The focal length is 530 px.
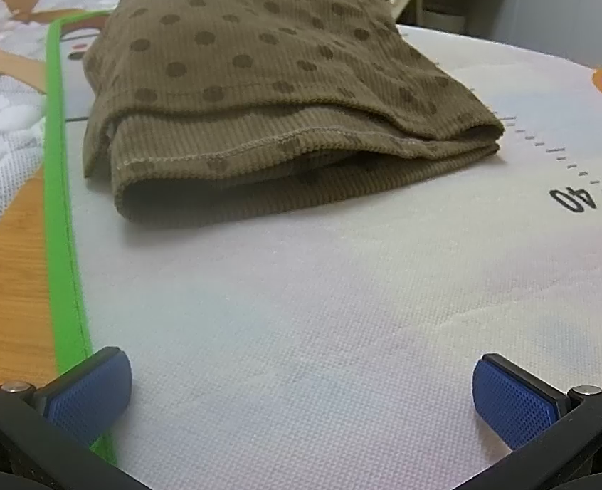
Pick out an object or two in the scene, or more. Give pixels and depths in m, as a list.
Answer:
- folded olive-brown dotted garment (272, 100): 0.219 m
- white mat (336, 300): 0.173 m

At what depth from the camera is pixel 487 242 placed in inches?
8.25

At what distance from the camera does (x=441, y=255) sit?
19.9cm

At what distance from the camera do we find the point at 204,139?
8.11 inches

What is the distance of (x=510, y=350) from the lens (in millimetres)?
159

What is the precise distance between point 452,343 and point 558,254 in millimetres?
80

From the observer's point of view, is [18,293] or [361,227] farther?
[361,227]

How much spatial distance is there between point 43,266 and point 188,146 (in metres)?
0.07

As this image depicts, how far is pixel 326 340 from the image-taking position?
6.19 inches

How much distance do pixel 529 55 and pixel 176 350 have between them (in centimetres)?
44.1

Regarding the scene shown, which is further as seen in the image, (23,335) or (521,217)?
(521,217)

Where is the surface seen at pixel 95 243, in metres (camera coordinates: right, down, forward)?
(-0.075, 0.000, 0.186)

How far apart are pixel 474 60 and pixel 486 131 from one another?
0.17 metres

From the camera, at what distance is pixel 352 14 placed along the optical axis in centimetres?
31.5

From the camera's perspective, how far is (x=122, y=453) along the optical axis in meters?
0.12

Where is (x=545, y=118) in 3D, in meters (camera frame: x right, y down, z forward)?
(0.165, -0.085, 0.329)

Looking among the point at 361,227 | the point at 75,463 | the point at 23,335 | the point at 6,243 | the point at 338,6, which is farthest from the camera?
the point at 338,6

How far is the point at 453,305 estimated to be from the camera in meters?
0.17
